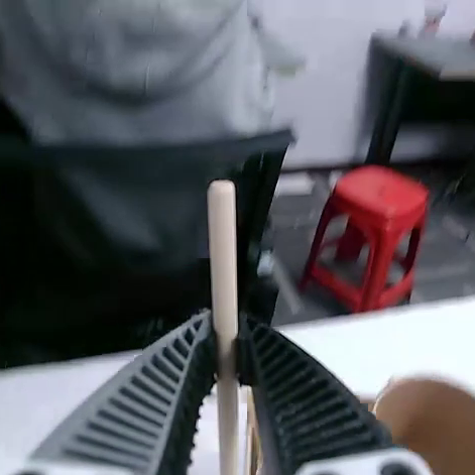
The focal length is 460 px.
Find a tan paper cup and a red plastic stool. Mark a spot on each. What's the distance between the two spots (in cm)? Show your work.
Tan paper cup: pixel (449, 428), depth ≈ 26.7 cm
Red plastic stool: pixel (367, 233), depth ≈ 140.0 cm
Offset across the image ≈ 30.1 cm
Depth offset = 140.0 − 26.7 = 113.3 cm
Straight-line distance = √(offset across the image² + depth offset²) = √(30.1² + 113.3²) = 117.2 cm
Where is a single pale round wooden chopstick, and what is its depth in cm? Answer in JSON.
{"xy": [221, 233], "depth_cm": 12.2}
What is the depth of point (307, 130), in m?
2.305
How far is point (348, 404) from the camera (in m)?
0.095
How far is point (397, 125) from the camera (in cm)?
221.8
